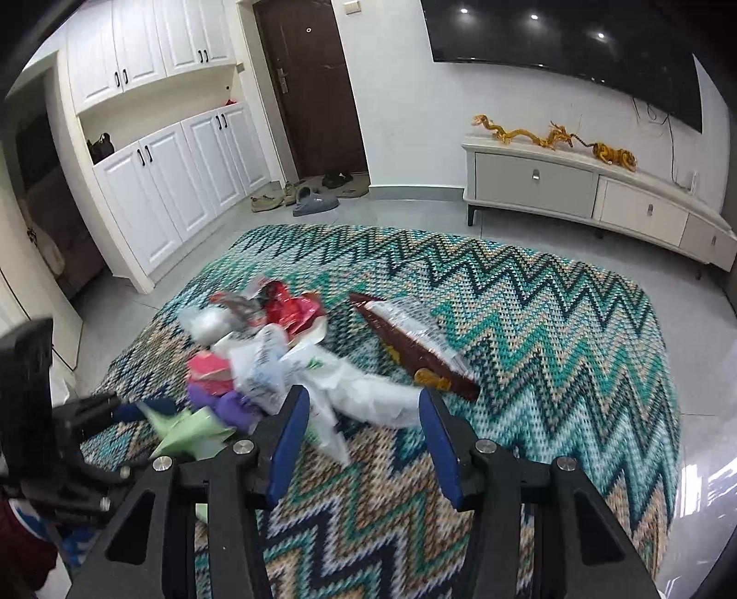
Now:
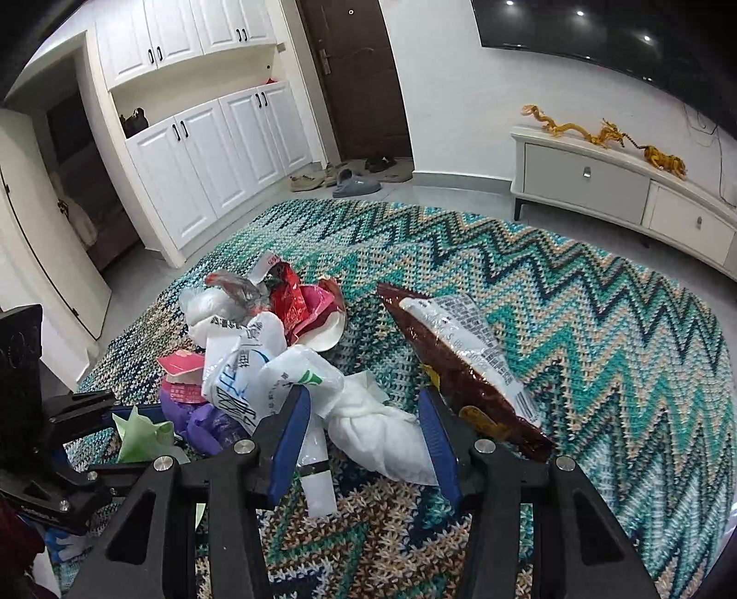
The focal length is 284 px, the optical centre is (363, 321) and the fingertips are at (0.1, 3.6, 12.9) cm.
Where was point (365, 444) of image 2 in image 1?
[361, 397]
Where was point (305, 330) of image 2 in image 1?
[298, 331]
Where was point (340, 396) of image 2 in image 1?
[338, 371]
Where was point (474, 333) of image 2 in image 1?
[418, 320]
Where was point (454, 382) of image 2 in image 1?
[409, 355]
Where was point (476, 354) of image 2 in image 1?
[419, 333]
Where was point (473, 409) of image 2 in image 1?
[423, 371]
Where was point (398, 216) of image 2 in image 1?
[358, 238]
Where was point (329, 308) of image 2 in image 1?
[315, 314]
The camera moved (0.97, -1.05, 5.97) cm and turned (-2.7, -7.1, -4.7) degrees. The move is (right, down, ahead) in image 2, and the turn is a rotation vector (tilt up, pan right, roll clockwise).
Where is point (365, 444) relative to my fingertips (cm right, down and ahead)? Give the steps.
Same point in image 1: (361, 397)
Lens distortion: too large to triangulate
Depth ≈ 10.2 cm
Right of the camera ≈ 0.1 cm
Down from the camera ≈ 4.7 cm
From the fingertips = (right, down, depth) - fingertips = (0.1, 4.7, 10.2) - (0.1, 3.6, 12.9) = (0.0, 1.1, -2.7) cm
If I closed now, would that point be between the fingertips? maybe
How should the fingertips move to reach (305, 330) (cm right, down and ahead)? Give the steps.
Same point in image 1: (298, 331)
Lens distortion: small
With the camera's turn undone = (298, 331) rotated by (2.7, 7.1, 4.7) degrees = (334, 314)
Disparity in x = 334 - 305 = 29 px
Pixels from centre = 334 - 363 = -29 px
Depth = (focal length × move right - pixels from centre × move ahead) / disparity = (284 × 0.97 - (-29) × 5.97) / 29 = (275.48 - (-173.13)) / 29 = 448.61 / 29 = 15.5 cm
Right of the camera = (x - centre x) × depth / focal length = (305 - 363) × 15.5 / 284 = -3.2 cm
Down from the camera = (y - centre y) × depth / focal length = (330 - 321) × 15.5 / 284 = 0.5 cm
From the fingertips = (right, down, depth) - fingertips = (-3.2, 0.5, 15.5) - (0.1, 3.6, 12.9) = (-3.3, -3.1, 2.6) cm
If I closed now, would that point be between the fingertips? no
